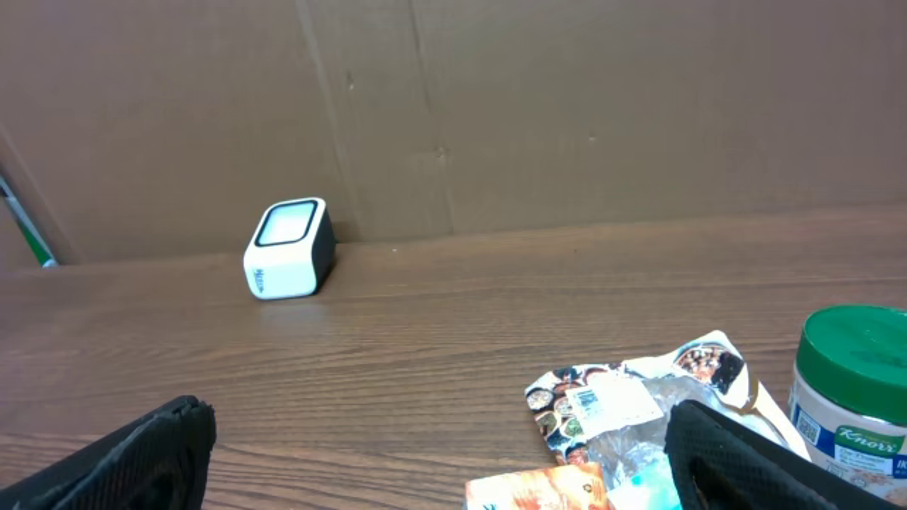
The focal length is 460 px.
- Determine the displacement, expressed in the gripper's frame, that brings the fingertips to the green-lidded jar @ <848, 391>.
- right by 19.2 cm, down by 8.1 cm, forward by 10.2 cm
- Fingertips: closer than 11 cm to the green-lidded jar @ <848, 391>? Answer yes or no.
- no
